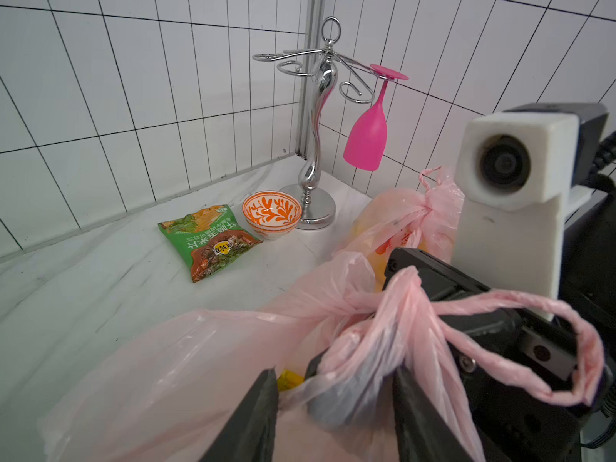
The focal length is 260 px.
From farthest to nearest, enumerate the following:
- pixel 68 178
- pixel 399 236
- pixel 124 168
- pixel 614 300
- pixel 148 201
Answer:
pixel 148 201, pixel 124 168, pixel 68 178, pixel 399 236, pixel 614 300

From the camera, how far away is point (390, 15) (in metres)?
0.558

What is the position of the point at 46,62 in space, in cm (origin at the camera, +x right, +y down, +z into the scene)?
(-36.9, -22.4, 40.0)

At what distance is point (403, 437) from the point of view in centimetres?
7.6

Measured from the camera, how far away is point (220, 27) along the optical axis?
526 millimetres

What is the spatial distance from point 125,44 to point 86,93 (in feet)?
0.321

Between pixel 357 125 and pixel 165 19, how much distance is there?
14.64 inches

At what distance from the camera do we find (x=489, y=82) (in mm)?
488

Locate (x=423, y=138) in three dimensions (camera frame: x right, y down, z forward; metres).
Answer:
(0.283, -0.211, 0.609)

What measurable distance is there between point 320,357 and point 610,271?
16.7 cm

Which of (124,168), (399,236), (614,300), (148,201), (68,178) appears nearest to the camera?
(614,300)

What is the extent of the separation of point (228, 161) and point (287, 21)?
34.1cm

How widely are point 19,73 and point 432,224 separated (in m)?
0.599

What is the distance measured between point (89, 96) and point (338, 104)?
21.05 inches

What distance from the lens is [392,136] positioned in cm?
65.7

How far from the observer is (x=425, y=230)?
35.1 cm

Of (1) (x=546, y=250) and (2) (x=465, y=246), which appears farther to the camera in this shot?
(2) (x=465, y=246)

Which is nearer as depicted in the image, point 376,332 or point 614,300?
point 376,332

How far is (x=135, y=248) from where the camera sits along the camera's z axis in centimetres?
46.4

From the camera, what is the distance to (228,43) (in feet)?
1.816

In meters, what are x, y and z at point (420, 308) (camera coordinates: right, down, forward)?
(0.040, 0.026, 0.090)

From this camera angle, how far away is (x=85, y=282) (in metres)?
0.406

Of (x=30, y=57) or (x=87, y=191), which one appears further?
(x=87, y=191)
